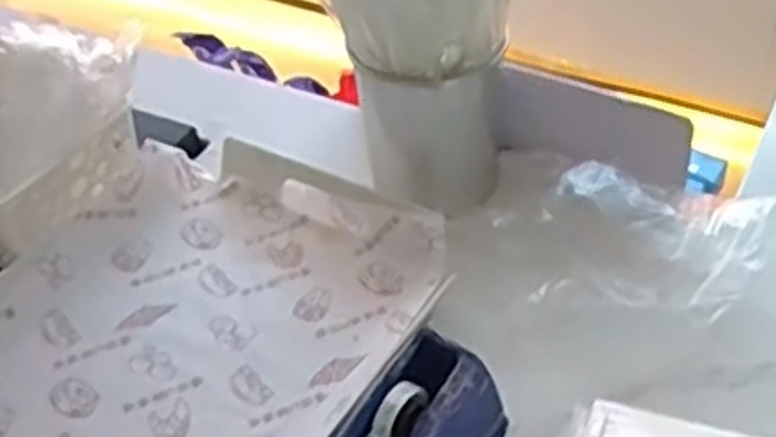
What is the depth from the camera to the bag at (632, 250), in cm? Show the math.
Opposite edges: (490, 225), (763, 253)
Real size parallel to the image plane ≈ 19.5 cm
Size in the image = √((763 - 490)² + (253 - 225)²) = 274 px
Focal length ≈ 1010 px
Distance from the camera = focal length × real size / size in the image = 1010 × 19.5 / 274 = 71.9 cm
